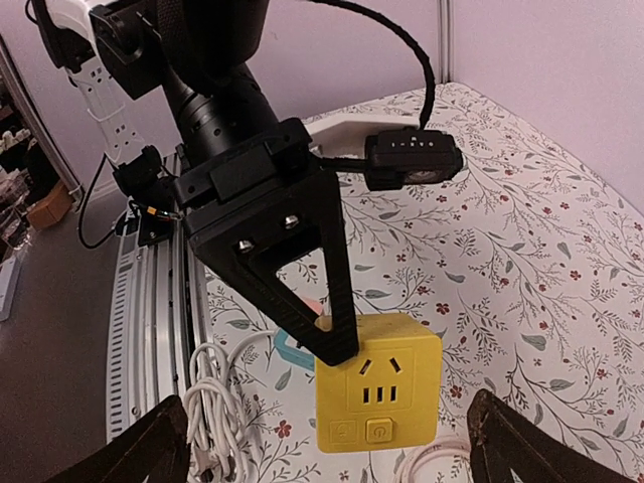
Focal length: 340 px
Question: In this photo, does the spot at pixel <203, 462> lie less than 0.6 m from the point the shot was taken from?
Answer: yes

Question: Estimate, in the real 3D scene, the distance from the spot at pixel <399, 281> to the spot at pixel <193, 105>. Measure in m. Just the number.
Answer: 0.332

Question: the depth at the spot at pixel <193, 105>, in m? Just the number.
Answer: 0.169

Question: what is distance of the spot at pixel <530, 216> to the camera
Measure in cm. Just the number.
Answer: 45.9

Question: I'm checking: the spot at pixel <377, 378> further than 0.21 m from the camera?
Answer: no

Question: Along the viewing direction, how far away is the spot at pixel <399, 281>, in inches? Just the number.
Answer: 16.8

